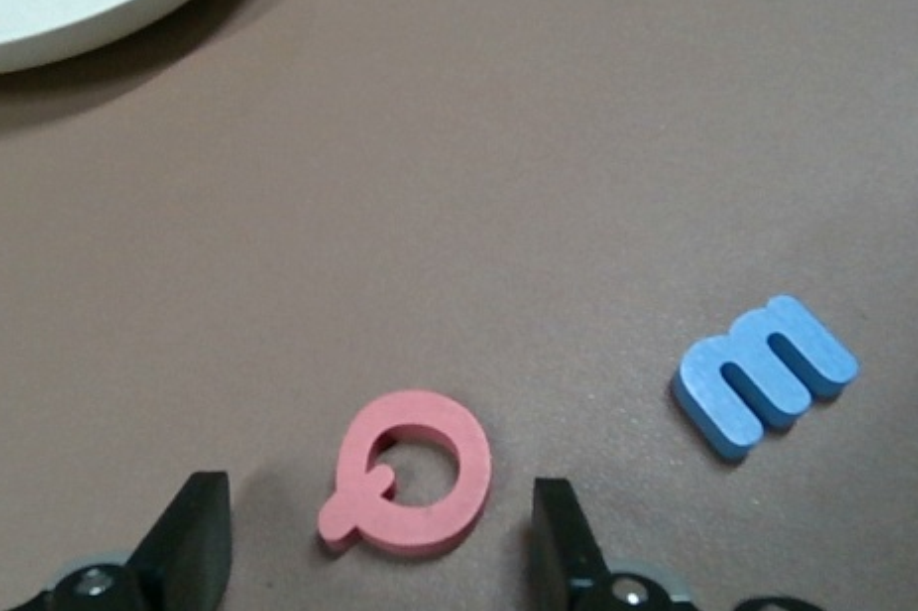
Question: Which way, right or left, should the robot turn its wrist to bring the blue m-shaped letter to the middle of the picture?
Answer: Right

Question: For the quickest grab of the blue m-shaped letter, should the gripper parked at the right or left edge of the picture be used?
Answer: Right

